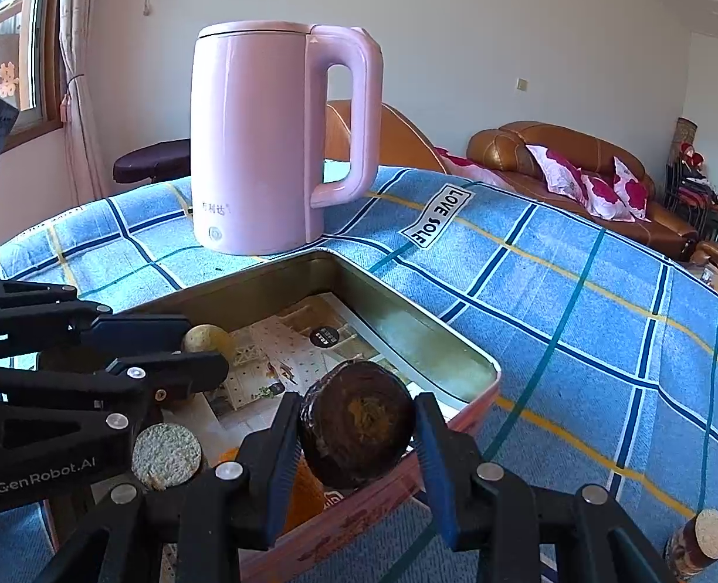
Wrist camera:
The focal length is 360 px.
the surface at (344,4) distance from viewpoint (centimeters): 164.9
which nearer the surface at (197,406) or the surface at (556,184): surface at (197,406)
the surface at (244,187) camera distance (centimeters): 29.3
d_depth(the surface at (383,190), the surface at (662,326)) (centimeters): 17.3
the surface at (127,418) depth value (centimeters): 8.6
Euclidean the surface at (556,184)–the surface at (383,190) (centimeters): 188.9
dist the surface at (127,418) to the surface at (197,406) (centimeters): 9.4
